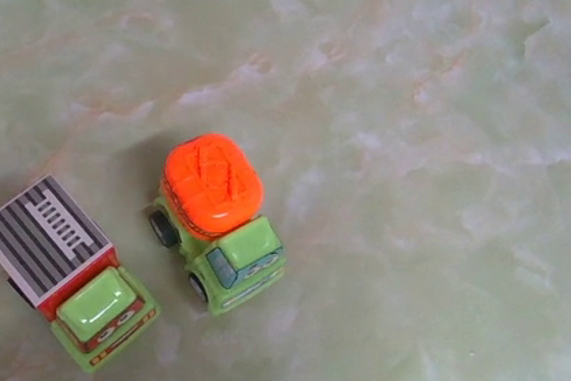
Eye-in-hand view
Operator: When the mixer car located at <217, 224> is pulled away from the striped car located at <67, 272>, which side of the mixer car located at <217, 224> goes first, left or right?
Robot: right
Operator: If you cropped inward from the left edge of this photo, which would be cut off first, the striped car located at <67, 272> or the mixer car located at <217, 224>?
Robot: the striped car
